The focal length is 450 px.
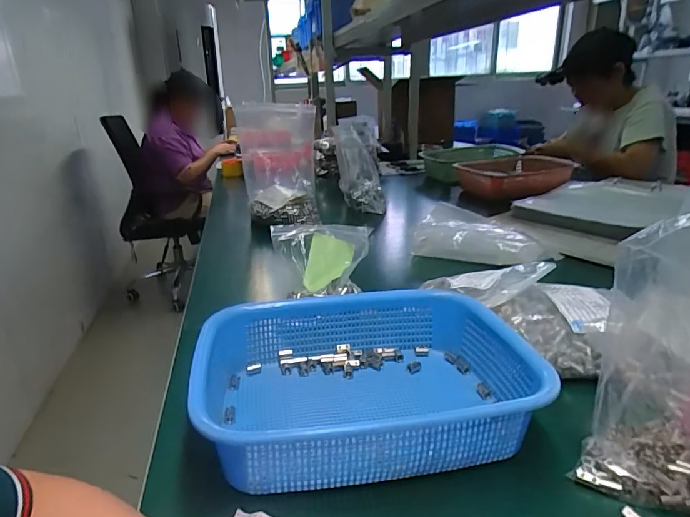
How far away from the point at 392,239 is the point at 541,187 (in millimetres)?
599

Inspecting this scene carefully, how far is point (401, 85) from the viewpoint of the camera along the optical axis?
90.07 inches

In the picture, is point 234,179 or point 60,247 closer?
point 234,179

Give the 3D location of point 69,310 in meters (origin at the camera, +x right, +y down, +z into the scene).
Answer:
(-1.570, 0.296, 2.472)

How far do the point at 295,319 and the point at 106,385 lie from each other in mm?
2348

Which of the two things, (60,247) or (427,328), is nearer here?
(427,328)

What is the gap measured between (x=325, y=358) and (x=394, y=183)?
44.93 inches

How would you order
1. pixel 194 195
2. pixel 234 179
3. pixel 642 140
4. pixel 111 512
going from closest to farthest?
pixel 111 512 → pixel 642 140 → pixel 234 179 → pixel 194 195

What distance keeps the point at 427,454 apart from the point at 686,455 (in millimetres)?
204

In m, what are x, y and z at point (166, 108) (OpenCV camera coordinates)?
(-0.974, -0.815, 2.398)

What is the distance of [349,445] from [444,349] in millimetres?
231

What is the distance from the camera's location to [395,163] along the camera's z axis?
1.760m

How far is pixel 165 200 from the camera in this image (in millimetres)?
2219

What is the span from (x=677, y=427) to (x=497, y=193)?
3.040 feet

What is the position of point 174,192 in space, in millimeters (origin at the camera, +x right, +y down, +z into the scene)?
(-867, -337, 2230)

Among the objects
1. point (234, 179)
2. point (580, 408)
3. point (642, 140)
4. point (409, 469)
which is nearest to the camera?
point (409, 469)

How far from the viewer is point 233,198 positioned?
1.464m

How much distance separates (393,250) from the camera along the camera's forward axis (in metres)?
1.670

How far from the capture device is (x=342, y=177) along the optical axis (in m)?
1.125

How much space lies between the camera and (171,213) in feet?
7.179

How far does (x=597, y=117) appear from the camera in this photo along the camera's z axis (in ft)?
4.885

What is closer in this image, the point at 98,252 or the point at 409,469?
the point at 409,469

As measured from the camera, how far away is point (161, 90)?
239.6cm
